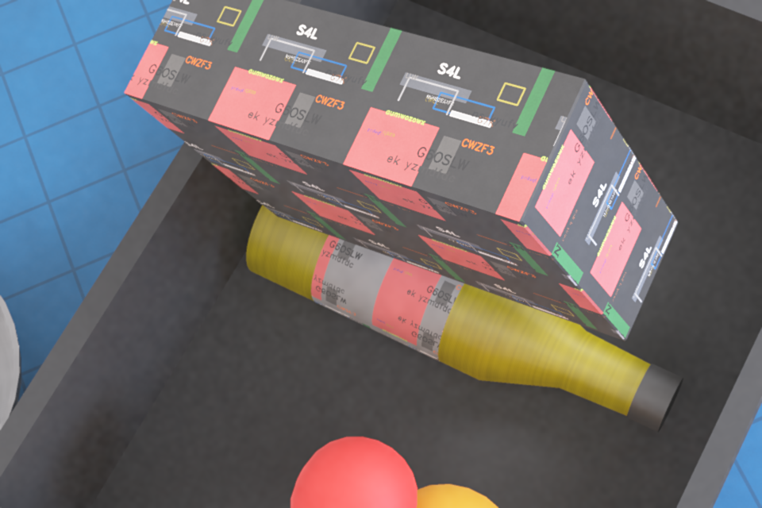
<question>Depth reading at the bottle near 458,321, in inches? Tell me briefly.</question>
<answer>I'd say 30 in.</answer>
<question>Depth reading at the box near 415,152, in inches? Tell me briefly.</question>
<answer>I'd say 23 in.</answer>
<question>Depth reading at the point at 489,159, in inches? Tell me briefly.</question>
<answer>I'd say 23 in.</answer>
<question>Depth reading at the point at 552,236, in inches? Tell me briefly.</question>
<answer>I'd say 23 in.</answer>
